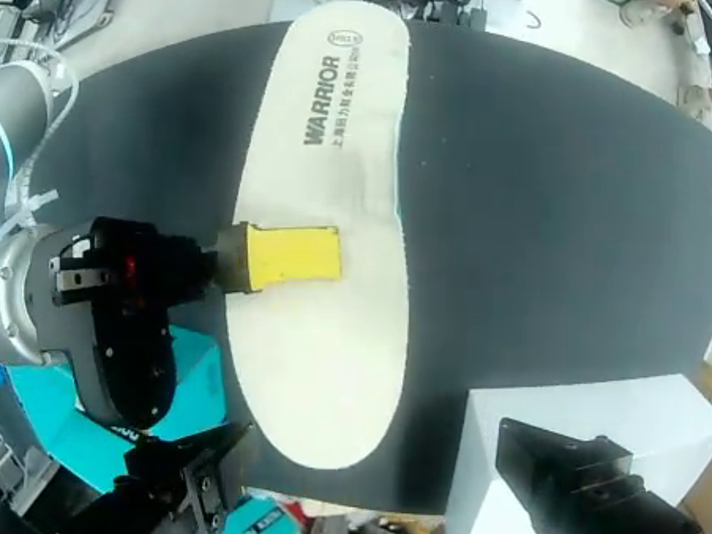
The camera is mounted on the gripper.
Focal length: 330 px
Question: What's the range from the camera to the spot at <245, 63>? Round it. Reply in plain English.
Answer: The camera is 0.29m from the spot at <245, 63>.

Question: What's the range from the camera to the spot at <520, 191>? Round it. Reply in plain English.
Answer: The camera is 0.30m from the spot at <520, 191>.

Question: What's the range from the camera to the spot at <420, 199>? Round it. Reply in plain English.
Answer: The camera is 0.31m from the spot at <420, 199>.

